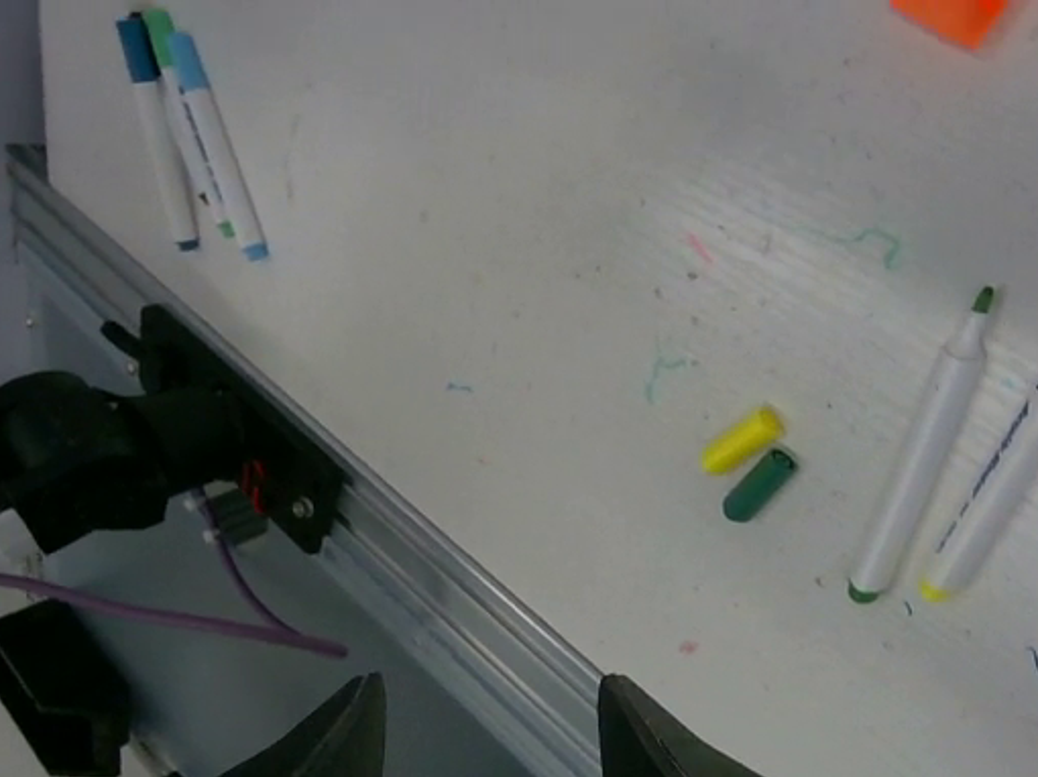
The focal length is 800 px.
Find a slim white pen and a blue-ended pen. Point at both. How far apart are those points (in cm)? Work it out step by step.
Slim white pen: at (959, 367), depth ≈ 23.9 cm
Blue-ended pen: at (200, 100), depth ≈ 43.3 cm
Difference in the image plane ≈ 35.0 cm
Depth difference = 43.3 − 23.9 = 19.4 cm
Total distance = √(difference in the image plane² + depth difference²) = √(35.0² + 19.4²) = 40.0 cm
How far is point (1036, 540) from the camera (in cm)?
24.7
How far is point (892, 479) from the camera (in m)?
0.27
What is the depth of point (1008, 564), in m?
0.26
